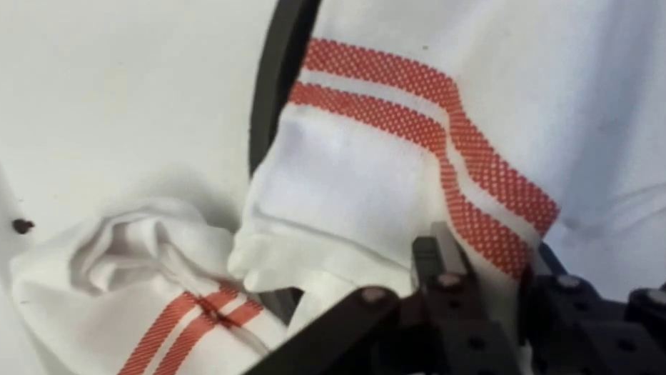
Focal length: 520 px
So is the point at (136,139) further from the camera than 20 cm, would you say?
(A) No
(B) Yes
B

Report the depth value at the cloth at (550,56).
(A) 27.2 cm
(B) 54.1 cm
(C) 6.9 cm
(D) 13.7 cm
D

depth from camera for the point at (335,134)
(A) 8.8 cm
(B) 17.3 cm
B

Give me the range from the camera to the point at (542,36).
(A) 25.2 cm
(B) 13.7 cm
B

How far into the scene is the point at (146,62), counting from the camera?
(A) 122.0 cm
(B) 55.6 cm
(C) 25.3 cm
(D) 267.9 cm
C

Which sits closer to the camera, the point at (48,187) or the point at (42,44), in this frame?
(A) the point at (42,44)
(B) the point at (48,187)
A

